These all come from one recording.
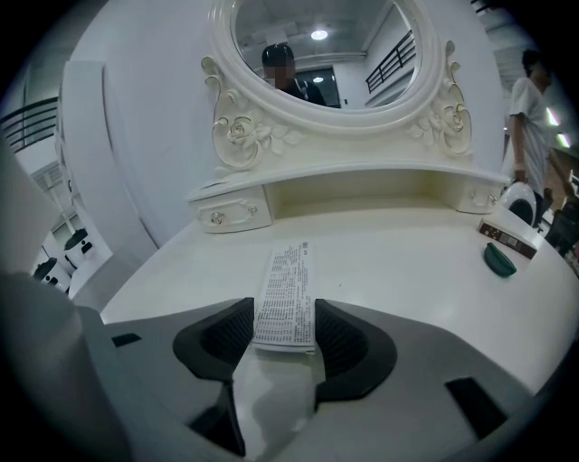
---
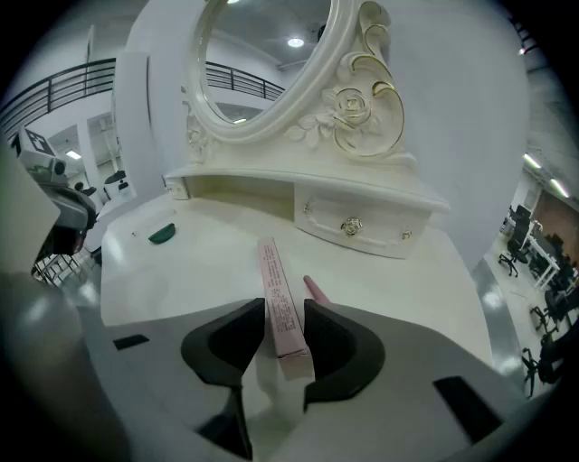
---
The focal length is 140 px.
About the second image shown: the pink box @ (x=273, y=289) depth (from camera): 4.5 in.
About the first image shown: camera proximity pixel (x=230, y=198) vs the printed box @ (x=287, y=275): The printed box @ (x=287, y=275).
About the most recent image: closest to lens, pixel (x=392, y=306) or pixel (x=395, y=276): Pixel (x=392, y=306).
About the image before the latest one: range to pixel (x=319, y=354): 2.9 in.
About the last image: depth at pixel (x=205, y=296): 4.8 in.
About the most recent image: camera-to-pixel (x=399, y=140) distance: 6.0 in.
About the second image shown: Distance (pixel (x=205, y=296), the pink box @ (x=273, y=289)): 2.9 in.
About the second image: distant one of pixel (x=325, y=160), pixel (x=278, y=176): Pixel (x=325, y=160).
